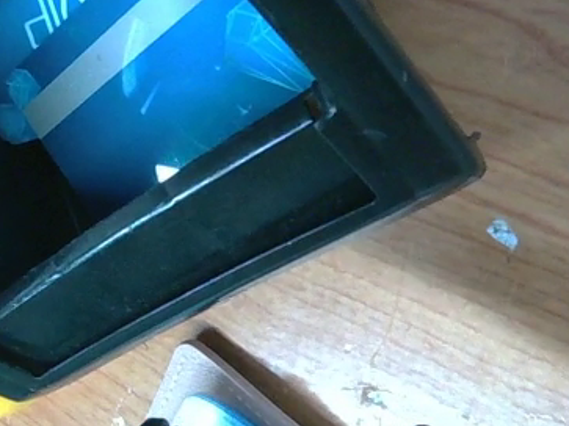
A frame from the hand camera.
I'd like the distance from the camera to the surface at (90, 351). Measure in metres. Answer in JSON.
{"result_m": 0.131}
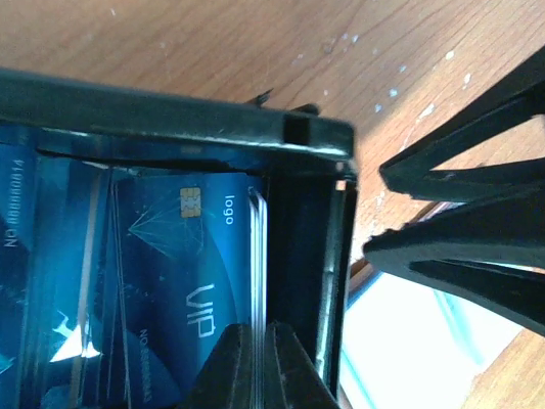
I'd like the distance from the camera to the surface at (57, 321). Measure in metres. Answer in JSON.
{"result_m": 0.128}
